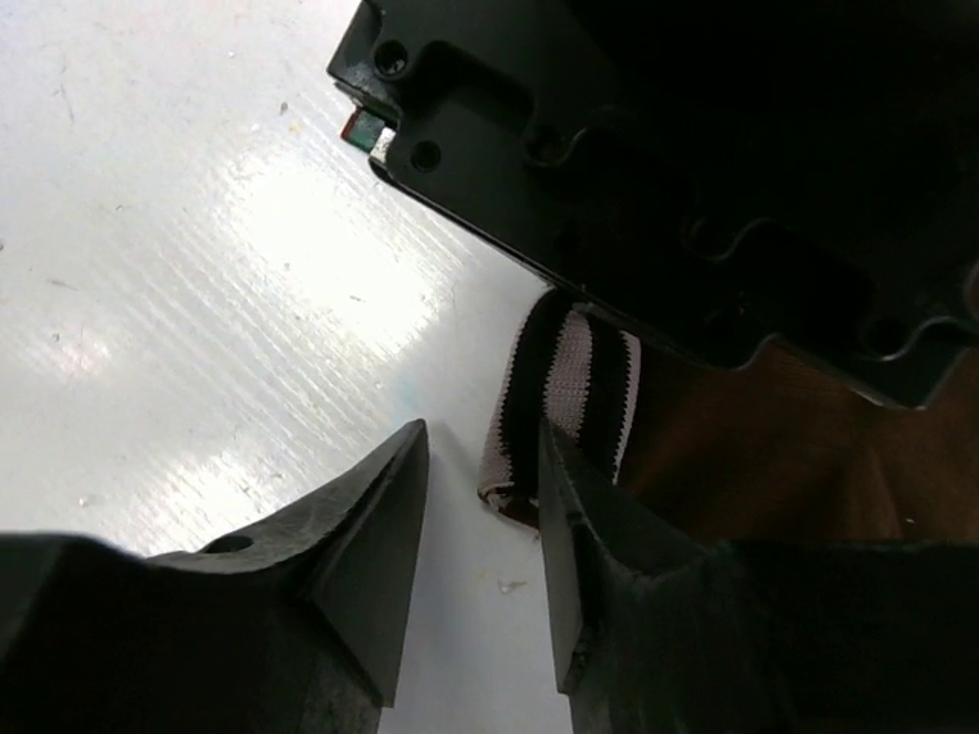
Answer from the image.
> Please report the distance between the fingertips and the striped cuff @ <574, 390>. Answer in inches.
1.0 inches
